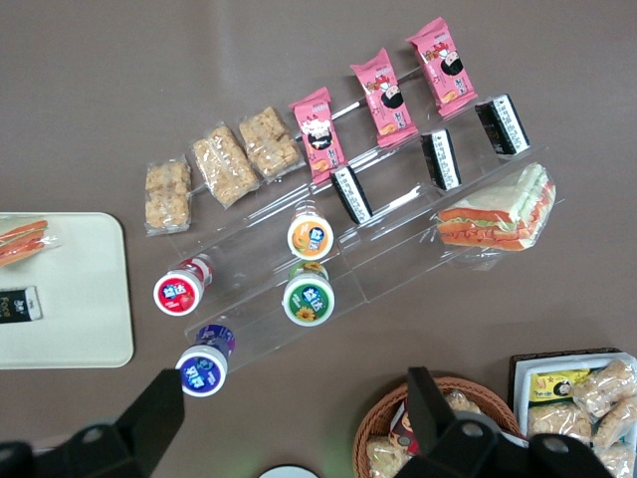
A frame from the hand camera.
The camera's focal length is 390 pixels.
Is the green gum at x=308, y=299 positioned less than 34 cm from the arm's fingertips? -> Yes
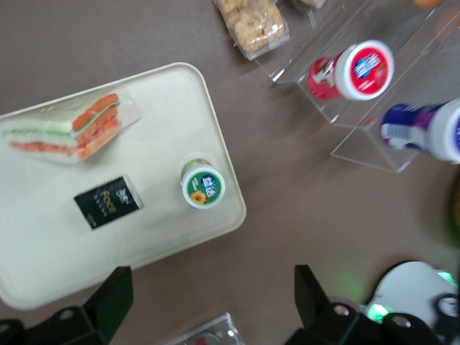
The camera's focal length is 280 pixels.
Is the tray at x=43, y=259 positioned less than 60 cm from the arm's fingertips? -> Yes
